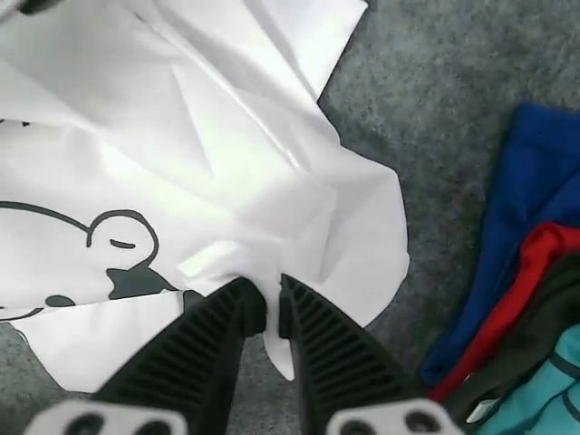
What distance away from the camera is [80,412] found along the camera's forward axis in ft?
0.227

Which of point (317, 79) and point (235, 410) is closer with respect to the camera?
point (317, 79)

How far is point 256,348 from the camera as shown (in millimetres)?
229

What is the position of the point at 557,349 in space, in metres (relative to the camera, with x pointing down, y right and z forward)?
(0.050, 0.099, 0.156)

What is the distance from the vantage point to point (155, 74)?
0.534 feet

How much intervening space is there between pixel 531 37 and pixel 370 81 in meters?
0.079

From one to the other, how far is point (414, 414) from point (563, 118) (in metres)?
0.179

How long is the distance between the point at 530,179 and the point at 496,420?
11.2 cm

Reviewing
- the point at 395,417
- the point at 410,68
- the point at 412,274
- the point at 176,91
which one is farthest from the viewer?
the point at 412,274

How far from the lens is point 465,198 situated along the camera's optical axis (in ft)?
0.697

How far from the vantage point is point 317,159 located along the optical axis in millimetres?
175

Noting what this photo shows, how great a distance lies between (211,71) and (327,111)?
5.9cm

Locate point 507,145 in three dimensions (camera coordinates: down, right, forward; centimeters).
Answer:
(-3.6, 10.2, 20.1)

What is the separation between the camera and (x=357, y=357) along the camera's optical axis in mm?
92

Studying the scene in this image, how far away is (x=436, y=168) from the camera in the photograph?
0.680ft

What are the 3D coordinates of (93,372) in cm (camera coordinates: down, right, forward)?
(7.8, -10.3, 20.6)

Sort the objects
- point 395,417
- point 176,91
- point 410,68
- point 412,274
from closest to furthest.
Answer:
point 395,417
point 176,91
point 410,68
point 412,274

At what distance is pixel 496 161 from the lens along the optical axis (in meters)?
0.208

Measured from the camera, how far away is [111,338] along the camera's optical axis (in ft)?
0.665

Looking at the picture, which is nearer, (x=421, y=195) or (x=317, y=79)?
(x=317, y=79)

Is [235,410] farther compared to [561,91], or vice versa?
[235,410]

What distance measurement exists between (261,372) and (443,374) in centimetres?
9.9

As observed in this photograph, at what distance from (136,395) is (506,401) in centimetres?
16.0
